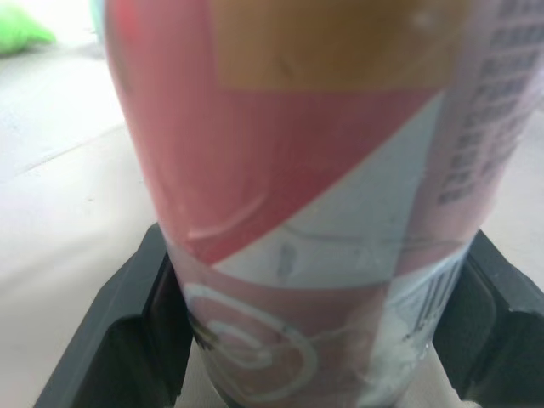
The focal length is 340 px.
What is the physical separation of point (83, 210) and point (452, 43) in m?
0.135

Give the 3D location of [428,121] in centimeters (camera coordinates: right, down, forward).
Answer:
(2.1, -1.1, 4.6)

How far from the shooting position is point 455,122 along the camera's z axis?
0.047 meters

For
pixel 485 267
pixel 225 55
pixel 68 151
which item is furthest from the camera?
pixel 68 151

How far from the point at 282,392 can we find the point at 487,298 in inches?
1.60

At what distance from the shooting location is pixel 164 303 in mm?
62

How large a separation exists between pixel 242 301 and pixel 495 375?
48 millimetres

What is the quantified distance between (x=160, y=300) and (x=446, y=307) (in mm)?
56

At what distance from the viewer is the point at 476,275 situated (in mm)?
60

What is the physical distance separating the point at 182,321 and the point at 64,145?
141mm

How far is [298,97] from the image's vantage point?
0.042 metres

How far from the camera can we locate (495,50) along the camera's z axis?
0.143 feet

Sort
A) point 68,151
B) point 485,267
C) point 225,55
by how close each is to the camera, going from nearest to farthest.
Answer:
point 225,55, point 485,267, point 68,151

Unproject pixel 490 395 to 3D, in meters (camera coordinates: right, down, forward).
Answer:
(0.040, 0.036, 0.061)

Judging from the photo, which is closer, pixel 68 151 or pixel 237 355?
pixel 237 355

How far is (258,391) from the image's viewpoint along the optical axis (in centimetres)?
6.4

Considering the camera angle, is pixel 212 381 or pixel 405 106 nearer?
pixel 405 106

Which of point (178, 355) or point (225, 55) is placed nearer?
point (225, 55)

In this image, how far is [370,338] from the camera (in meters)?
0.057

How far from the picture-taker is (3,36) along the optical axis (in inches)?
11.13

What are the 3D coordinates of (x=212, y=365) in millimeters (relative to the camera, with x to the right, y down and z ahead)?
(-13, 34, 70)

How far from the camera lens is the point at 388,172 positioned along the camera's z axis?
0.048 m
